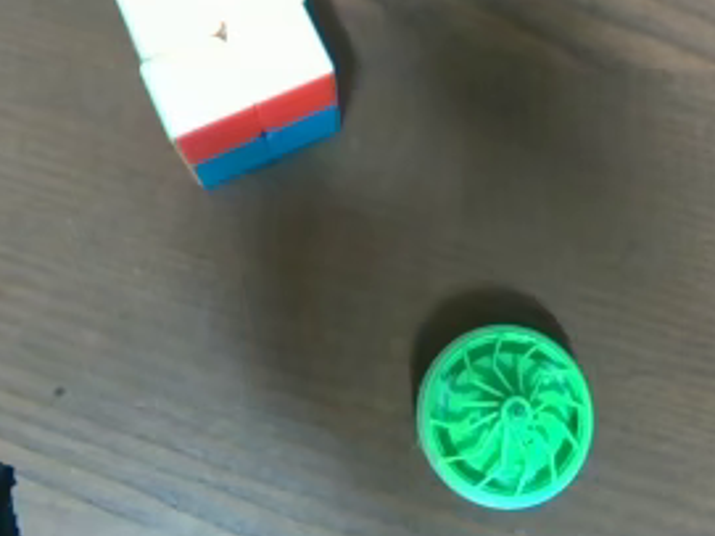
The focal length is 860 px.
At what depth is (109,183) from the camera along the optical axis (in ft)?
0.928

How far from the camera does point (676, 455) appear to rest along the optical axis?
0.272 metres

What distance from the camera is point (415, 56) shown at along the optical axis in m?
0.295

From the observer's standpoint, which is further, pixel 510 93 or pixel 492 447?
pixel 510 93

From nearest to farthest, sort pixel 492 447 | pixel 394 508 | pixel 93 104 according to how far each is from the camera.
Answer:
pixel 492 447, pixel 394 508, pixel 93 104

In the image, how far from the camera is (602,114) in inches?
11.55

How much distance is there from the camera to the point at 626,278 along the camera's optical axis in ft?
0.926

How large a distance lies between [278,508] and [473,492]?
6.0 cm

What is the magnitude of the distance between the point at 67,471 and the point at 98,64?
5.16 inches

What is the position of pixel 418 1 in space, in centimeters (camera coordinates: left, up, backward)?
(-2.2, 9.5, -30.0)

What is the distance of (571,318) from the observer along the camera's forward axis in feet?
0.916

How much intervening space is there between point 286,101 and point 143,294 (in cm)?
8.0

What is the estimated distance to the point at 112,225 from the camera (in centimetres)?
28.0

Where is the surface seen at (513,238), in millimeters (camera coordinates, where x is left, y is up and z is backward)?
(-52, 10, -284)

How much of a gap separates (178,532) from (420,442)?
0.076m

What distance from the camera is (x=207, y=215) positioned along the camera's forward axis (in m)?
0.282

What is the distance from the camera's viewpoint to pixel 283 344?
0.901 feet

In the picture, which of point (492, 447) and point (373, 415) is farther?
point (373, 415)

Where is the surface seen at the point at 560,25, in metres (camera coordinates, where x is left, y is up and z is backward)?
(-0.073, 0.087, -0.300)

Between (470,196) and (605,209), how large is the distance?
4.6 cm

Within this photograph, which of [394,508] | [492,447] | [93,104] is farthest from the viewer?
[93,104]

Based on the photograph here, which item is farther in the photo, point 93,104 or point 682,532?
point 93,104

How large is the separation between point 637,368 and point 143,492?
159 millimetres
